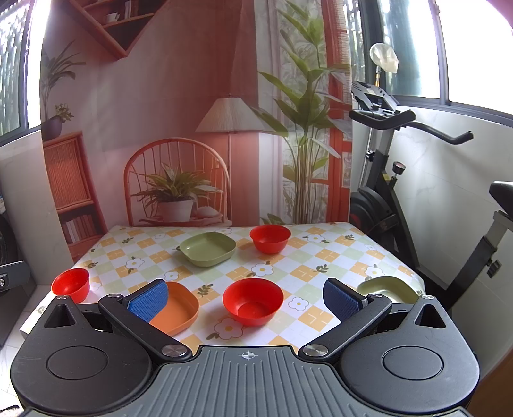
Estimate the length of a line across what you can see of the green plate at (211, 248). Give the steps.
True size ≈ 14.1 cm
Edges: (186, 257), (232, 239)
Apparent size = sqrt((232 - 186)^2 + (257 - 239)^2) = 49 px
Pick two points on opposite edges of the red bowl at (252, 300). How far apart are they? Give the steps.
True size ≈ 10.6 cm
Edges: (233, 283), (273, 315)
Apparent size = sqrt((273 - 233)^2 + (315 - 283)^2) = 51 px
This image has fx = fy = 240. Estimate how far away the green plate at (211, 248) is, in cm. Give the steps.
Distance from the camera = focal length * true size / apparent size = 240 * 14.1 / 49 = 69.1 cm
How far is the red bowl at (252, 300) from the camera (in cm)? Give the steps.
Distance from the camera = focal length * true size / apparent size = 240 * 10.6 / 51 = 49.9 cm
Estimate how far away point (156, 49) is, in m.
0.623
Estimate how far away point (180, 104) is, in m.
0.733
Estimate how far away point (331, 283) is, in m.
0.125
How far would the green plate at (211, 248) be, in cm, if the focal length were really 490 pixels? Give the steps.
Distance from the camera = focal length * true size / apparent size = 490 * 14.1 / 49 = 141.0 cm
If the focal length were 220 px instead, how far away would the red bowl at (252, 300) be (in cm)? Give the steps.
Distance from the camera = focal length * true size / apparent size = 220 * 10.6 / 51 = 45.7 cm
